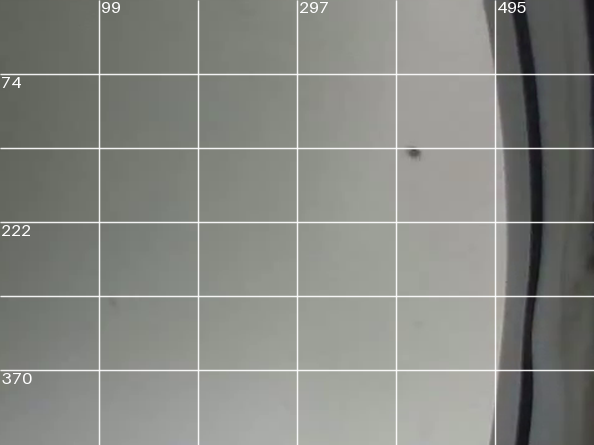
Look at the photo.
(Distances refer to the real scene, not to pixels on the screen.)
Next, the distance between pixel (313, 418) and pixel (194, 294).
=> The 3D distance between pixel (313, 418) and pixel (194, 294) comes to 0.037 m.
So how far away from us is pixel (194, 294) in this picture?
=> From the viewpoint of this photo, pixel (194, 294) is 0.238 m away.
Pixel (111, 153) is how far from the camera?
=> Pixel (111, 153) sits 0.234 m from the camera.
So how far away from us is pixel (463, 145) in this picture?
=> Pixel (463, 145) lies at roughly 0.251 m from the camera.
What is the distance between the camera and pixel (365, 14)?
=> Pixel (365, 14) appears at a camera distance of 0.246 m.
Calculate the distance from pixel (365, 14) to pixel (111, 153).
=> The straight-line distance between pixel (365, 14) and pixel (111, 153) is 0.061 m.
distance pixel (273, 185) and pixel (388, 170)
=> The 3D distance between pixel (273, 185) and pixel (388, 170) comes to 0.025 m.
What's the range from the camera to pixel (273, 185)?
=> The camera sees pixel (273, 185) at a depth of 0.242 m.
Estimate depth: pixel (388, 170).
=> In this image, the depth of pixel (388, 170) is roughly 0.247 m.
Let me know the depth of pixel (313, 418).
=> Pixel (313, 418) is at a depth of 0.244 m.
